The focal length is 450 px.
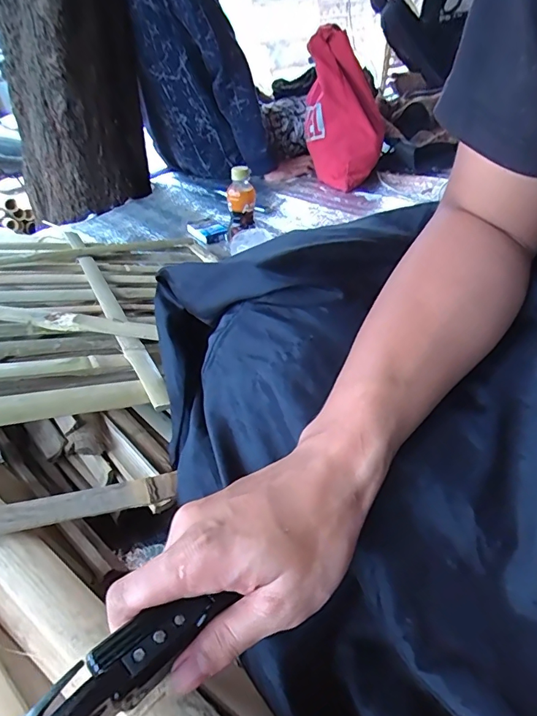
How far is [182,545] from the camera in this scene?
0.209 meters

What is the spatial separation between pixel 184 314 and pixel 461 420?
255mm

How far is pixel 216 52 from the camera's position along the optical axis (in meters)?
1.019

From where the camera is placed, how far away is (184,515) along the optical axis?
0.227 meters

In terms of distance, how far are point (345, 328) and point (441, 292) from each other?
7.3 centimetres

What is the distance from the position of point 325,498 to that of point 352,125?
1.077 m

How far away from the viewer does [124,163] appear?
1128mm

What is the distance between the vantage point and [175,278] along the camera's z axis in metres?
0.407

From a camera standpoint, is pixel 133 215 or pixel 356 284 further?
pixel 133 215

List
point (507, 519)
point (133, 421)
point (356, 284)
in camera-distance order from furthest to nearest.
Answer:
point (133, 421)
point (356, 284)
point (507, 519)

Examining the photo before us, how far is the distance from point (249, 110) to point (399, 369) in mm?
1081

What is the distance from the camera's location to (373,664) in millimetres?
276

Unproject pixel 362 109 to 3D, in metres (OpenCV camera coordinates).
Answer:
(0.221, -0.583, 1.064)

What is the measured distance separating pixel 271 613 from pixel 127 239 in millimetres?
907

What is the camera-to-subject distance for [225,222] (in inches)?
37.83

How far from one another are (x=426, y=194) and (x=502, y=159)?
2.878 ft

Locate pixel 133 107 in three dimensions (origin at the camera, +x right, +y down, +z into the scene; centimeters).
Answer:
(-32.4, -60.3, 109.2)

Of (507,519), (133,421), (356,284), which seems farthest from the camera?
(133,421)

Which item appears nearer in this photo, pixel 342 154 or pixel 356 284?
pixel 356 284

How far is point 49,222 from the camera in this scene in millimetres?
1086

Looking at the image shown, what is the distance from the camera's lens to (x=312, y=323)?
0.345m

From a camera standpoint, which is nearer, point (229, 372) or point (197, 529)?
point (197, 529)

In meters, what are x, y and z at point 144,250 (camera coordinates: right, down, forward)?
(-0.209, -0.182, 0.766)
